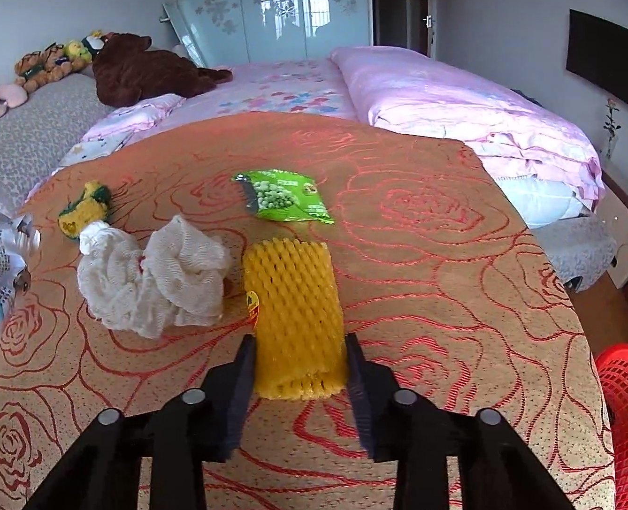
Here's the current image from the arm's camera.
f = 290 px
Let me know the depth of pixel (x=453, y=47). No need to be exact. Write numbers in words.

Two hundred fifty-seven centimetres

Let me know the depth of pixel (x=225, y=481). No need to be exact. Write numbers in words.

Eight centimetres

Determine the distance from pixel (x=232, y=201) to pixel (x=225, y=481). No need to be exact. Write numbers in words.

Eighteen centimetres

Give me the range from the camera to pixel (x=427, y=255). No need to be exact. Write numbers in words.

Seventeen centimetres

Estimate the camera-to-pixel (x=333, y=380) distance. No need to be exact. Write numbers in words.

Ten centimetres

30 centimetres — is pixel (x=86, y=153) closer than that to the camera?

No

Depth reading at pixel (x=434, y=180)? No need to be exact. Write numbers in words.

Twenty-three centimetres

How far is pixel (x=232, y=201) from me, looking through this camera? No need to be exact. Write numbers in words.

Twenty-one centimetres

